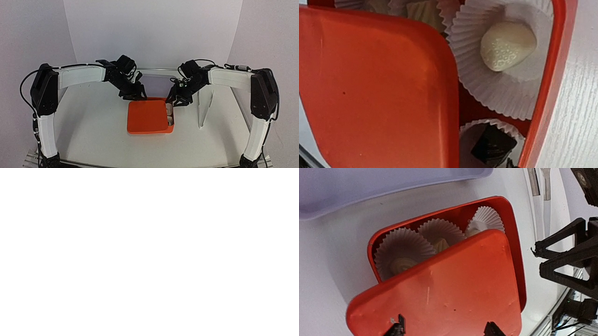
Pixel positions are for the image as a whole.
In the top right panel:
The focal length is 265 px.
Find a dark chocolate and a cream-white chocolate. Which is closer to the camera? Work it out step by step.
Dark chocolate: pixel (491, 146), depth ≈ 18.3 cm
Cream-white chocolate: pixel (507, 46), depth ≈ 15.6 cm
Compare the depths: 15.6 < 18.3
Closer: cream-white chocolate
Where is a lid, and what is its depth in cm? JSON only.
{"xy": [371, 109], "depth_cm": 15.4}
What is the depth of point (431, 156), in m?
0.132
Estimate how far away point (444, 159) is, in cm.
12.8
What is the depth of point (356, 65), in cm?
14.9
